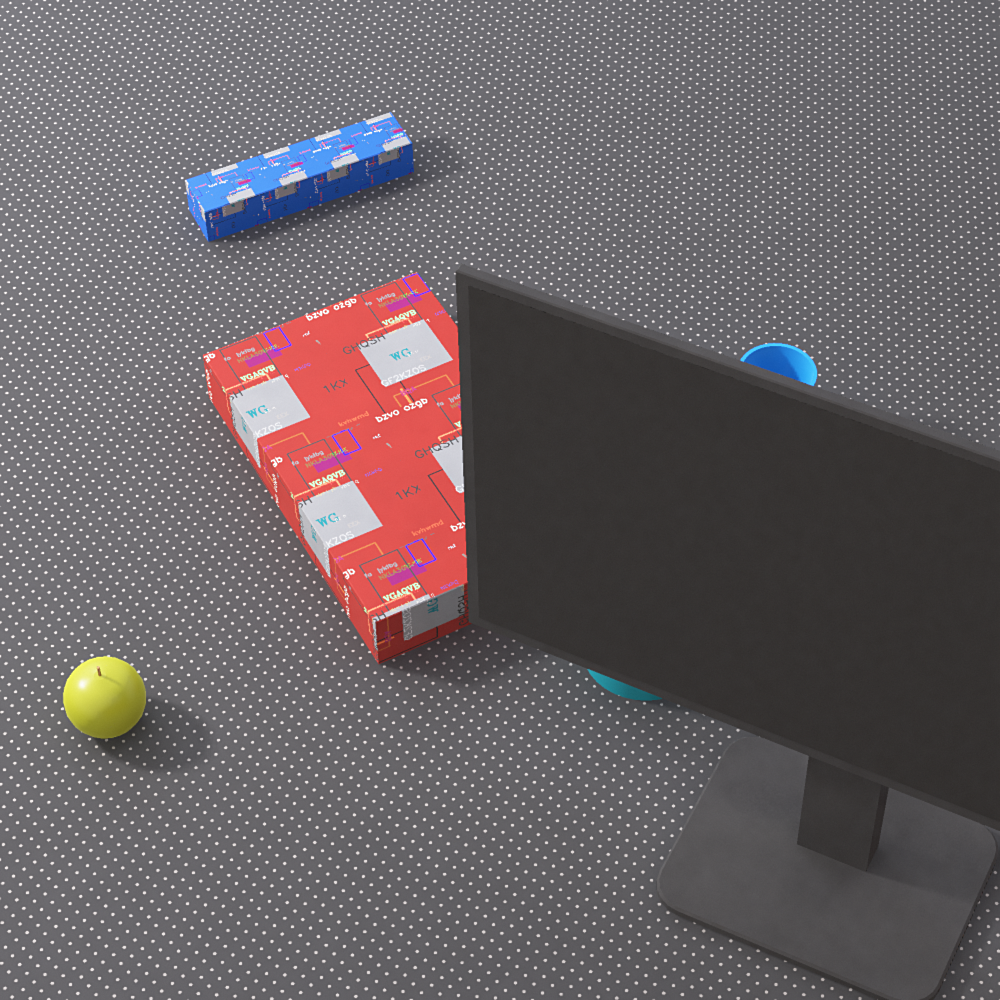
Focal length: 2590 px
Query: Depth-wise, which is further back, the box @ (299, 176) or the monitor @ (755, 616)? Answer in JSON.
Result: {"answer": "box"}
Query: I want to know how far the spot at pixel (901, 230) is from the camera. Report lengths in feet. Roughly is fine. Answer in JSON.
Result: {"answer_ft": 8}
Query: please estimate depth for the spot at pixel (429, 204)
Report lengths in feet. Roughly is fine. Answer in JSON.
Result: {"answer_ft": 8}
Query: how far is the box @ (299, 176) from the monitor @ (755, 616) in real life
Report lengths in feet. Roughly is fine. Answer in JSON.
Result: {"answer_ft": 3}
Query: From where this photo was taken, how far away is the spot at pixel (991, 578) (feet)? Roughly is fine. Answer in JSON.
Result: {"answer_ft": 5}
